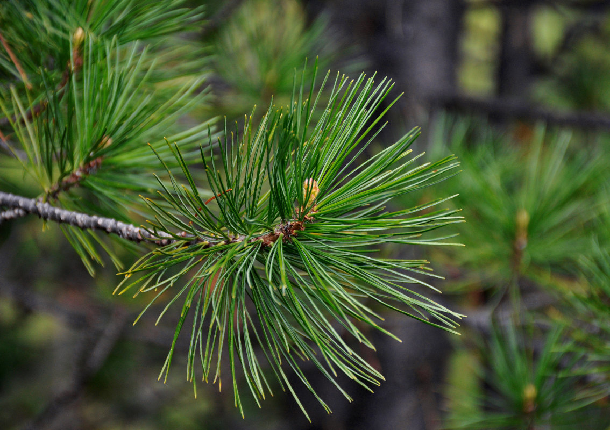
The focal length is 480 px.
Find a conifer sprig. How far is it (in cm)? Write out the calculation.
Location: (294, 243)
Opposite edges: (164, 377), (413, 130)
Span in the image = sqrt((413 - 164)^2 + (377 - 130)^2) = 351 px
Physical span ≈ 14.2 cm
Depth = focal length * physical span / span in the image = 480 * 14.2 / 351 = 19.4 cm
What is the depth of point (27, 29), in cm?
24.2
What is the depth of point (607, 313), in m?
0.270
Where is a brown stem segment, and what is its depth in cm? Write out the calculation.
Location: (74, 177)
Opposite edges: (46, 196), (103, 158)
Span in the image = sqrt((103 - 46)^2 + (196 - 158)^2) = 69 px
Physical span ≈ 3.3 cm
Depth = focal length * physical span / span in the image = 480 * 3.3 / 69 = 23.0 cm
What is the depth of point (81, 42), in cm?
24.5
